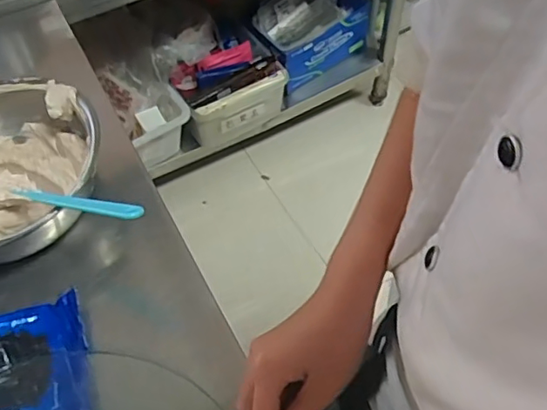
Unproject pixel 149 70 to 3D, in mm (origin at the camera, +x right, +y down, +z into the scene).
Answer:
(-321, -349, 1400)

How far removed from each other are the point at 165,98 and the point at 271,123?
353 millimetres

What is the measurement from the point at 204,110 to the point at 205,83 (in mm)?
91

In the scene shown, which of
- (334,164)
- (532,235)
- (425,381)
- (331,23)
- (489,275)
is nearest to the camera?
(532,235)

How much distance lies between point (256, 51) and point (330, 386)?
4.578 feet

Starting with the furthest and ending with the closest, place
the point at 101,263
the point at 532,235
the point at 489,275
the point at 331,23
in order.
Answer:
the point at 331,23, the point at 101,263, the point at 489,275, the point at 532,235

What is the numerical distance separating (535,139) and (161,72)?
1254mm

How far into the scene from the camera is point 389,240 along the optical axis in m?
0.38

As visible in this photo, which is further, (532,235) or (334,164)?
(334,164)

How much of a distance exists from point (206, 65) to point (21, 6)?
0.61m

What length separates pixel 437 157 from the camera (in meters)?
0.30

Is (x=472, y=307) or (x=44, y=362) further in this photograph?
(x=44, y=362)

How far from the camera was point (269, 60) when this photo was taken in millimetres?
1475

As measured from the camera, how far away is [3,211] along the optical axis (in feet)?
1.87

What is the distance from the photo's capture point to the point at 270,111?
1540 millimetres

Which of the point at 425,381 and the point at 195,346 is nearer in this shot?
the point at 425,381

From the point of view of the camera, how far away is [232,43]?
5.291ft

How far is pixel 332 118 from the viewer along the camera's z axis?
1826 mm

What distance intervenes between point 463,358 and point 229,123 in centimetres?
126.2

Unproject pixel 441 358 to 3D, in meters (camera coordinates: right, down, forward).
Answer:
(0.081, 0.074, 0.290)

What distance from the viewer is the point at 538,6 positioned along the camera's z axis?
0.731 feet

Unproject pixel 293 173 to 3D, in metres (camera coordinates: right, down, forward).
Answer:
(0.061, -0.108, 1.849)

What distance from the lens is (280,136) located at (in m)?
1.78
